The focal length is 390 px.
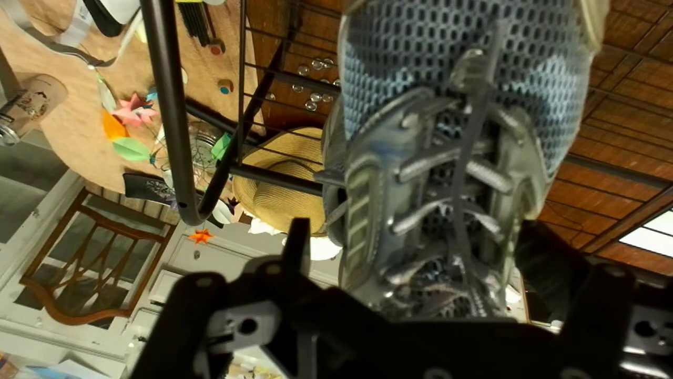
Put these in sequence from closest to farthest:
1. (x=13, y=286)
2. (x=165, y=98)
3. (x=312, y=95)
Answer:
1. (x=165, y=98)
2. (x=312, y=95)
3. (x=13, y=286)

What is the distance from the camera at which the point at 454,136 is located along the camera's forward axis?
0.446 ft

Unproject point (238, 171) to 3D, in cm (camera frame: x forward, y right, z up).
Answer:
(39.4, -10.2, 1.9)

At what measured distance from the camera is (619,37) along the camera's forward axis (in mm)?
433

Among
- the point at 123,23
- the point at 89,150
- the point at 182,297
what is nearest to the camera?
the point at 182,297

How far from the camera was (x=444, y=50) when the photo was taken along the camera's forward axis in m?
0.13

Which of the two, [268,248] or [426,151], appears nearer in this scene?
[426,151]

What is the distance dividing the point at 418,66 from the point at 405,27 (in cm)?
1.3

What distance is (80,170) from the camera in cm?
99.3

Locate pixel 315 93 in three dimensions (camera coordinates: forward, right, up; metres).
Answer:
(0.678, -0.040, 0.172)

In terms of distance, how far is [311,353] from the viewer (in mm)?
99

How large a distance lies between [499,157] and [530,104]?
0.02 meters

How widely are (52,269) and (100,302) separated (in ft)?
0.81

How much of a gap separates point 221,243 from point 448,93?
6.289 feet

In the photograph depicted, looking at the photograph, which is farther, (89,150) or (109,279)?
(109,279)

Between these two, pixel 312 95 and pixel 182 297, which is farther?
pixel 312 95

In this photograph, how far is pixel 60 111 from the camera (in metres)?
0.83

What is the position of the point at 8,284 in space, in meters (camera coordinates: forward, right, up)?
(1.570, -1.344, -0.380)

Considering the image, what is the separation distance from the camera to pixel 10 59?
0.75 metres

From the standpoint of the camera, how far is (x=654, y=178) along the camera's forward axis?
1.803 feet

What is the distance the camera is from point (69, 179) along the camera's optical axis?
1.88m

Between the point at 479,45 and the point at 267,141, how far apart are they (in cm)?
66.0
